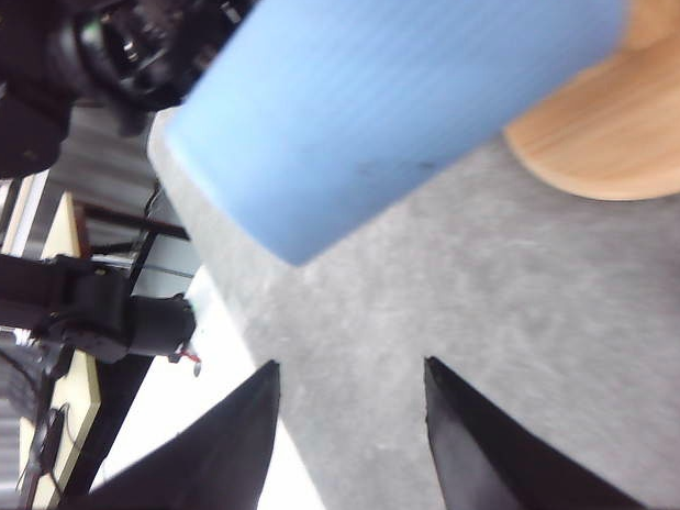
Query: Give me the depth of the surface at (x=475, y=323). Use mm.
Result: 264 mm.
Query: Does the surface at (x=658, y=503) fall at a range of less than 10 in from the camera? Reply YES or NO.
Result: YES.
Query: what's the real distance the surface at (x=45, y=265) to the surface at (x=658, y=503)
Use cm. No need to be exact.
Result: 49 cm.
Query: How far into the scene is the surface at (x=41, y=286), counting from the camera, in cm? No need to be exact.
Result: 45 cm.
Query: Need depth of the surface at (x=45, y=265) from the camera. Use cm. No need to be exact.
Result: 46 cm.
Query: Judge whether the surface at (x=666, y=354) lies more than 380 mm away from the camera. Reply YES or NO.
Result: NO.
